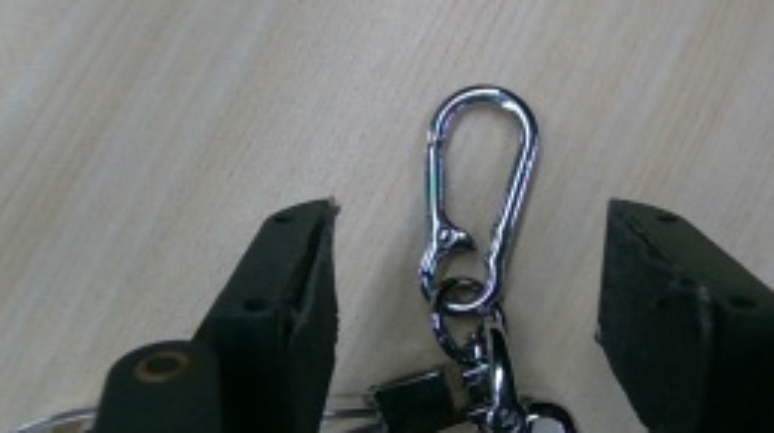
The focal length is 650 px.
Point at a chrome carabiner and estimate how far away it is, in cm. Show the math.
Location: (452, 240)
Edge pixels: (471, 313), (486, 86)
Size in pixels = √((486 − 471)² + (313 − 86)²) = 227 px
Actual size ≈ 4.5 cm
Distance from the camera = focal length × actual size / size in pixels = 650 × 4.5 / 227 = 12.9 cm
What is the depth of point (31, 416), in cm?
13.5
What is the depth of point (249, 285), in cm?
7.8
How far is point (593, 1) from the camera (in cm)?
13.5
